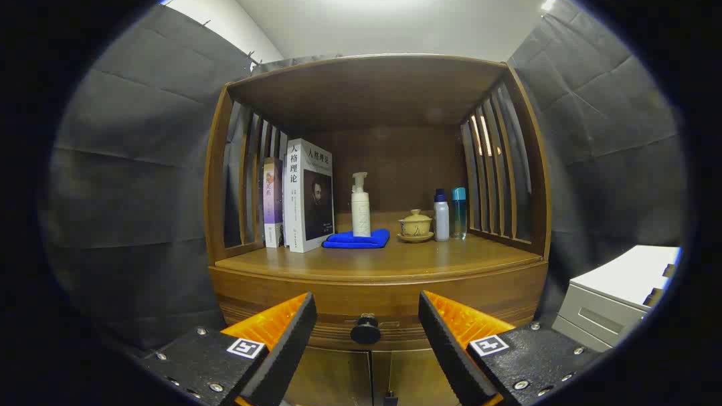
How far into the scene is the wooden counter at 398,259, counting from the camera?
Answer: 35.7 centimeters
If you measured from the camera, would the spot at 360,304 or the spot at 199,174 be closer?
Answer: The spot at 360,304
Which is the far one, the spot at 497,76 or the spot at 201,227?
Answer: The spot at 201,227
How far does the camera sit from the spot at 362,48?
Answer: 148.4 centimeters
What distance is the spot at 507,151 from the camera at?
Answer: 33.9 centimeters
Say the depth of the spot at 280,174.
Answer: 50.0 centimeters
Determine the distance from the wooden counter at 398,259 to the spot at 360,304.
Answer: 12.3 centimeters
